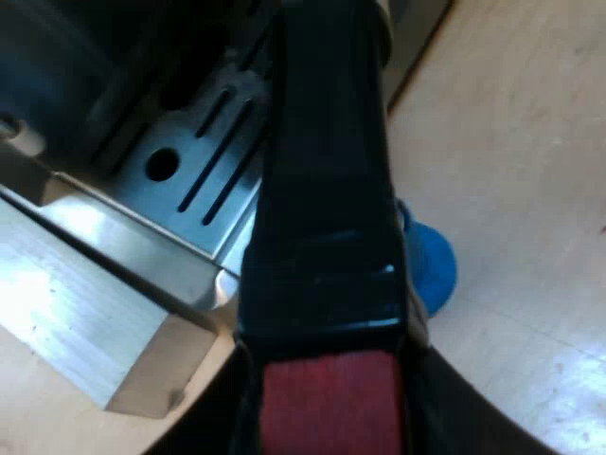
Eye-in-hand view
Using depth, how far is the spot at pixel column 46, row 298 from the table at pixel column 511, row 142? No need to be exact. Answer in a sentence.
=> They're about 247mm apart.
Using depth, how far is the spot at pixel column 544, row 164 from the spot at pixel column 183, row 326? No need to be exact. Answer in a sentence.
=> They're about 195mm apart.
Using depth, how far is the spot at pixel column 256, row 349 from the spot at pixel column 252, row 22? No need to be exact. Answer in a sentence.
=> They're about 257mm apart.
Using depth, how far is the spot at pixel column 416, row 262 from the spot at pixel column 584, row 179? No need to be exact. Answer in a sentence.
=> They're about 100mm apart.
